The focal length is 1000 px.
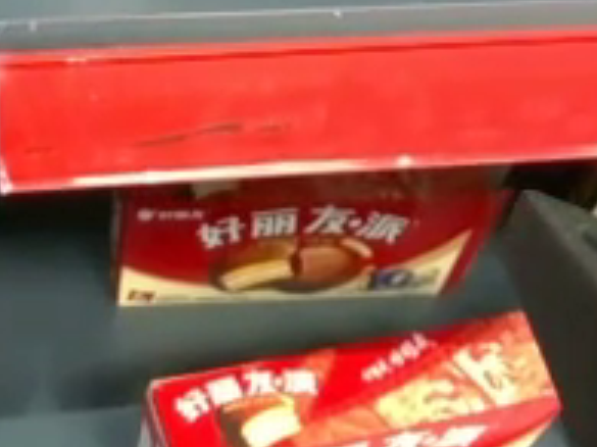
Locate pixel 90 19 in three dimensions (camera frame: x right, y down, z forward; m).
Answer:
(-0.054, -0.054, 0.260)

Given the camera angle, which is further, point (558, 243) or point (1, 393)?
point (1, 393)

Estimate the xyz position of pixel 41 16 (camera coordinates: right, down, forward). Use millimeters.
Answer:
(-67, -55, 258)

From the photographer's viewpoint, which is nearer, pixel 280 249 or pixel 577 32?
pixel 577 32

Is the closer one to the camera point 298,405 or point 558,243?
point 558,243

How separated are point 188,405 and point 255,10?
0.26 metres

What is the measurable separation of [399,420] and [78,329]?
0.656ft

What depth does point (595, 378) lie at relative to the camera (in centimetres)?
11.5

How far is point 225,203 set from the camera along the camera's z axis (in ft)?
1.86

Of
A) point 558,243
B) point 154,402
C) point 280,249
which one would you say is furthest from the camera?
point 280,249

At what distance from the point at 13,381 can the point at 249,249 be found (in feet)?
0.52

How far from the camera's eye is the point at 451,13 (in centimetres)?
29.0

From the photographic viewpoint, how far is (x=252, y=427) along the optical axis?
19.22 inches

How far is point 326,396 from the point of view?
0.51 m

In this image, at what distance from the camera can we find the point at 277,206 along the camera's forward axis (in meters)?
0.58

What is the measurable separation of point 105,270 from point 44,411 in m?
0.10

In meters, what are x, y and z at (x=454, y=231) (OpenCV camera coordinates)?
(0.087, 0.005, 0.630)

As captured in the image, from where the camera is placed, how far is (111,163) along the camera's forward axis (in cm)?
26.9

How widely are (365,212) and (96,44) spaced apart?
348mm

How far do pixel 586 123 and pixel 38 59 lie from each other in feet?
0.51

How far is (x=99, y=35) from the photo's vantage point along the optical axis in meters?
0.26

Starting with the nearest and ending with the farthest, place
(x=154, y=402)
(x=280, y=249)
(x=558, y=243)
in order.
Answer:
(x=558, y=243) → (x=154, y=402) → (x=280, y=249)

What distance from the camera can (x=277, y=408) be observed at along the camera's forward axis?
0.50 metres
